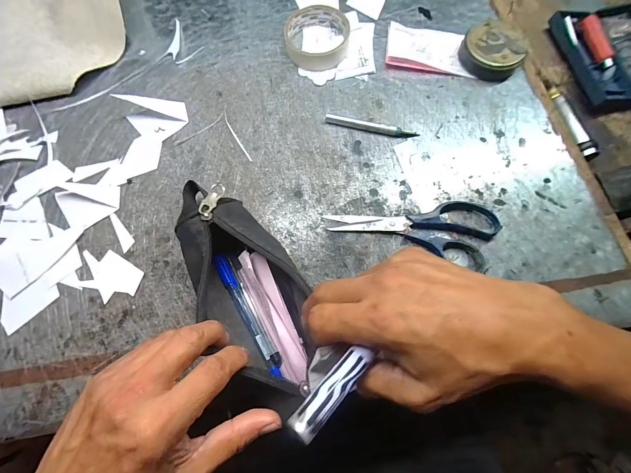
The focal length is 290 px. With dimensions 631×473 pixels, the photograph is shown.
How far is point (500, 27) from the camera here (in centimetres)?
36.8

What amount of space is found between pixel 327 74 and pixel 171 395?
15.05 inches

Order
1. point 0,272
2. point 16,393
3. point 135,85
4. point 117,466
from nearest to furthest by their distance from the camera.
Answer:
point 117,466 → point 16,393 → point 0,272 → point 135,85

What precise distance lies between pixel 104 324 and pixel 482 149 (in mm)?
460

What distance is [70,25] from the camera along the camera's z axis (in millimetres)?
385

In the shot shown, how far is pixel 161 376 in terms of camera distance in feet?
0.558

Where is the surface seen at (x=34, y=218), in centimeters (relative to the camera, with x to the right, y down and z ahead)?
(-31.6, -2.1, 32.7)

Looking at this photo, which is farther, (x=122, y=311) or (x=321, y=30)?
(x=321, y=30)

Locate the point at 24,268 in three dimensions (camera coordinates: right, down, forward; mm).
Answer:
(-307, 34, 307)

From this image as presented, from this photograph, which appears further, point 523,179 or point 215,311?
point 523,179

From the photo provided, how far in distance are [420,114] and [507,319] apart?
28.8 centimetres

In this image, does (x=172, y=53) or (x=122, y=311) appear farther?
(x=172, y=53)

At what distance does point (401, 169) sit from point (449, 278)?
19.7 cm

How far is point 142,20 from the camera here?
40.6 cm

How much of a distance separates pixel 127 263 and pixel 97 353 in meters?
0.092

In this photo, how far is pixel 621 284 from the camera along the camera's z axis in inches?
11.30

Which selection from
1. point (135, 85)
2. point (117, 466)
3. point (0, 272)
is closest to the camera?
point (117, 466)

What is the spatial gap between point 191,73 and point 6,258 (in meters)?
0.299

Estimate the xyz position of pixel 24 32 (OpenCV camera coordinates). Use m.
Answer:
(-0.386, -0.271, 0.386)

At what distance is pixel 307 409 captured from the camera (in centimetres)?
14.9

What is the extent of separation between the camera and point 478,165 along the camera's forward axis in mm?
338

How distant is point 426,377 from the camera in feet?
0.519

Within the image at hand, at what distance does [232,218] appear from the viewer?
0.900 ft
